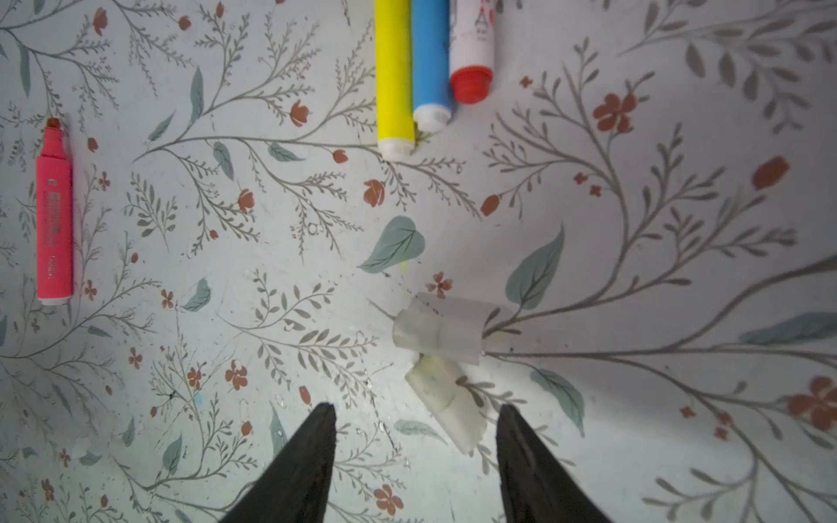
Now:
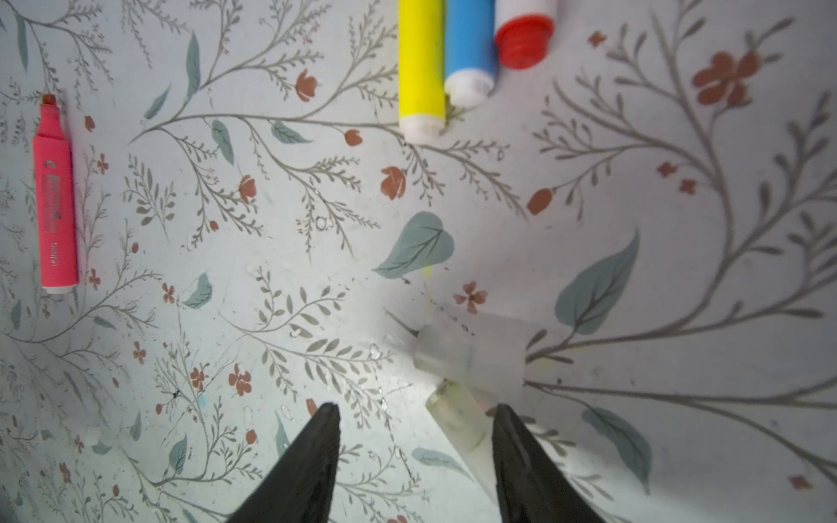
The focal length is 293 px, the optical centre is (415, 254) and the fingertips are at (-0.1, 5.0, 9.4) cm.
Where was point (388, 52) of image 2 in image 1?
[368, 87]
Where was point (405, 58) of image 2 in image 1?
[381, 93]
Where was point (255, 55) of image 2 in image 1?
[254, 87]
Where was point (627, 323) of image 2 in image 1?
[559, 298]
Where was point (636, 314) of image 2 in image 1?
[565, 290]
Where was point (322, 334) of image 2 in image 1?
[313, 326]
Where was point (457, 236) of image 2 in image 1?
[427, 235]
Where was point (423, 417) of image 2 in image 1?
[403, 391]
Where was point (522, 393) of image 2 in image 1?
[483, 362]
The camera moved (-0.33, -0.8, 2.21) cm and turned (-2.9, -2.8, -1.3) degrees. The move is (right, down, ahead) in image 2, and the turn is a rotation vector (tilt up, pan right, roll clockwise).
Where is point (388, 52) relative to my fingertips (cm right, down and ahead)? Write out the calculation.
Match in image 1: (368, 87)
Lens distortion: small, but non-square pixels can throw off triangulation
Estimated depth ≈ 10.8 cm
Right of the camera ≈ -1.0 cm
Down from the camera ≈ -7.0 cm
From the fingertips = (right, down, depth) - fingertips = (-1.0, -7.0, 10.8) - (-0.1, 5.0, 9.4) = (-0.9, -12.0, 1.4) cm
Between the fingers? no
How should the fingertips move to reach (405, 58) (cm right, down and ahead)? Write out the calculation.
Match in image 1: (381, 93)
Lens distortion: small, but non-square pixels can throw off triangulation
Estimated depth ≈ 9.3 cm
Right of the camera ≈ -0.3 cm
Down from the camera ≈ -5.8 cm
From the fingertips = (right, down, depth) - fingertips = (-0.3, -5.8, 9.3) - (-0.1, 5.0, 9.4) = (-0.2, -10.8, -0.1) cm
Between the fingers? no
